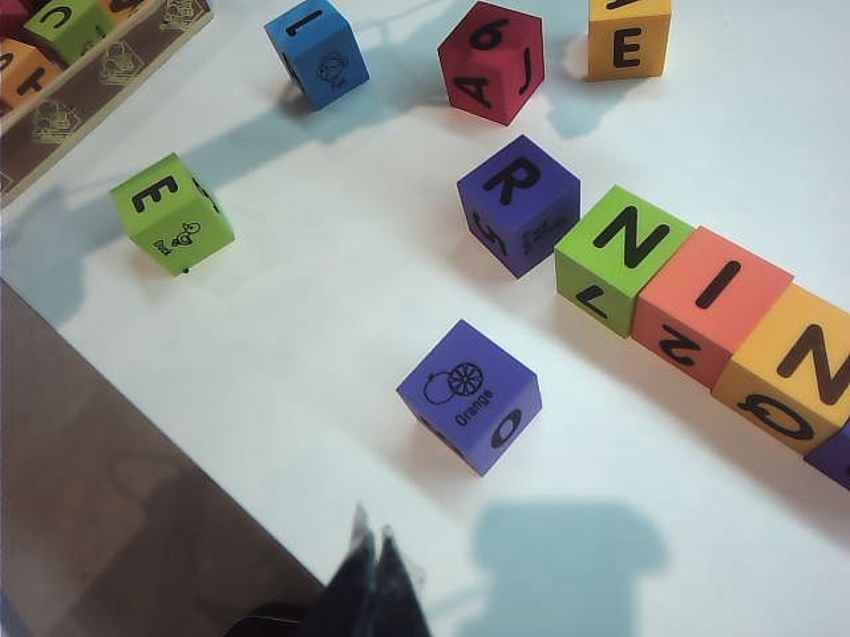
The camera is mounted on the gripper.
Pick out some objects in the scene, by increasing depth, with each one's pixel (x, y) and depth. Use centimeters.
1. yellow letter block: [790, 377]; 27.3 cm
2. orange letter block: [712, 293]; 29.7 cm
3. purple letter block: [473, 394]; 30.0 cm
4. green letter block: [602, 266]; 31.6 cm
5. purple letter block: [519, 202]; 34.4 cm
6. red letter block: [492, 61]; 39.6 cm
7. yellow letter block: [627, 39]; 39.9 cm
8. green letter block: [164, 209]; 40.0 cm
9. blue letter block: [316, 45]; 44.2 cm
10. orange letter block: [24, 72]; 51.4 cm
11. green letter block: [71, 28]; 52.1 cm

